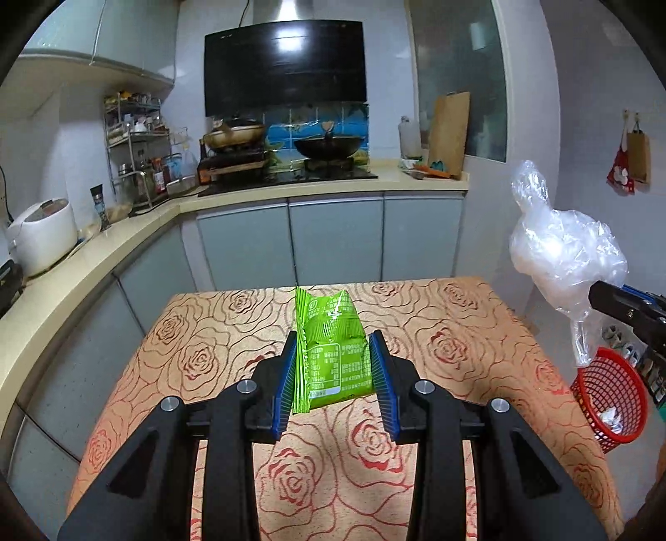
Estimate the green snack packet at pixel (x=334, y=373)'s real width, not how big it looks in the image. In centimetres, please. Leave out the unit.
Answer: 3.0
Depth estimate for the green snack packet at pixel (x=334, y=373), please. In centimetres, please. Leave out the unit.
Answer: 9.7
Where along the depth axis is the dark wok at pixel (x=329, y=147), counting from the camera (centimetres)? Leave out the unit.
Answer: 95.1
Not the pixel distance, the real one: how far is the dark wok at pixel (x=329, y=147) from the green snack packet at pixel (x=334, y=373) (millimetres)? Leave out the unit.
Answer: 1023
